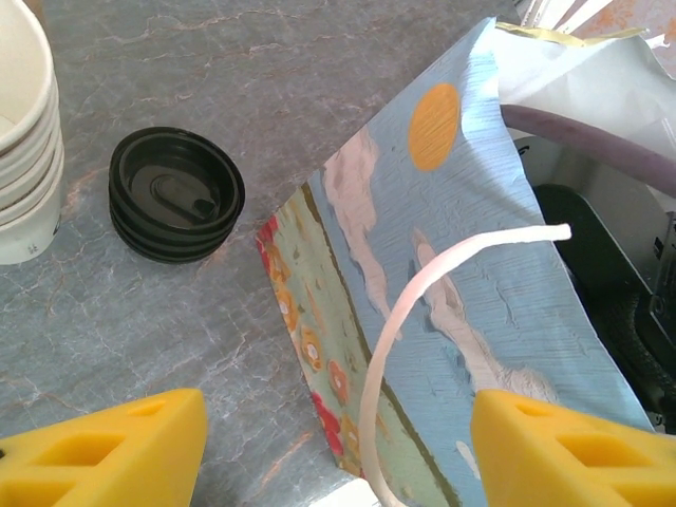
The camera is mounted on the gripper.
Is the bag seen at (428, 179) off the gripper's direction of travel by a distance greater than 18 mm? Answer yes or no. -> yes
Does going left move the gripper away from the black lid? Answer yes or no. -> no
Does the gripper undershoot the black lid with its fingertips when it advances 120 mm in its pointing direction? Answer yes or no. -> yes
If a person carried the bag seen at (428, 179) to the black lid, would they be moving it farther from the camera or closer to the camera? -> farther
